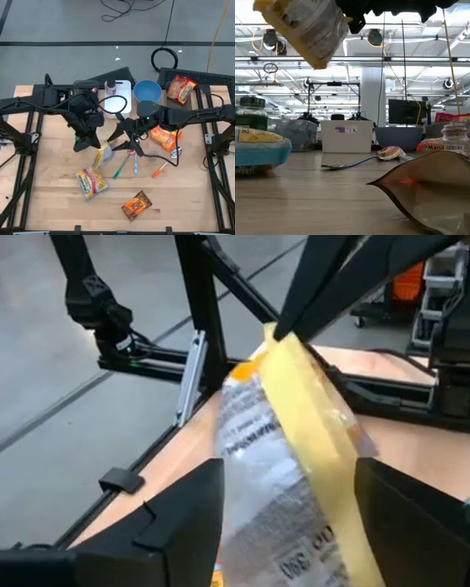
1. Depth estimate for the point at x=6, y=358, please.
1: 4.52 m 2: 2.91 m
2: 2.91 m
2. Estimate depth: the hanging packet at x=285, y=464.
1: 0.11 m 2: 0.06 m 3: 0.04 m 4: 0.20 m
1: 0.11 m
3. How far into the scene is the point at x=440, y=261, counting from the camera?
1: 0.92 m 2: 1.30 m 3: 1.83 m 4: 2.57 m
3: 1.83 m
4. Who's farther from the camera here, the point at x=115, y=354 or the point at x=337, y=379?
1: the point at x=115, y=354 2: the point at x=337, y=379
1: the point at x=115, y=354
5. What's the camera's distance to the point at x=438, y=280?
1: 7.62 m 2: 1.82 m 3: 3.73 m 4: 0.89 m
2: 1.82 m
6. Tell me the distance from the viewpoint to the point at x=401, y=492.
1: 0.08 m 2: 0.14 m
1: 0.08 m
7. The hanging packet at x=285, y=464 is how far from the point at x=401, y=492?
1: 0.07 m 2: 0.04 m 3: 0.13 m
2: 0.04 m
